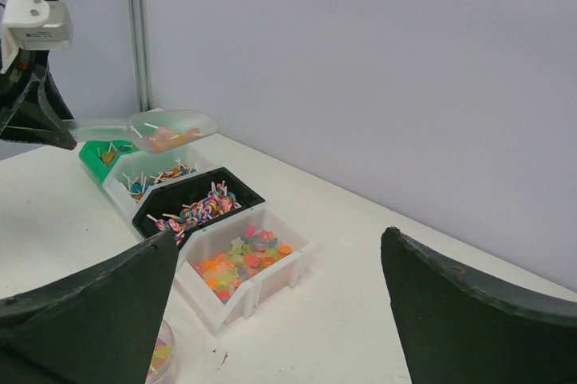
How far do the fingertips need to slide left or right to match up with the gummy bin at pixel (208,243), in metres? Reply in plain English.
The side offset from the fingertips to the gummy bin at pixel (208,243) works out to 0.106 m left.
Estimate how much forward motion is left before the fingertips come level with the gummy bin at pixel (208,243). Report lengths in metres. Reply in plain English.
Projected onto the approach axis, the distance from the fingertips to the gummy bin at pixel (208,243) comes to 0.190 m.
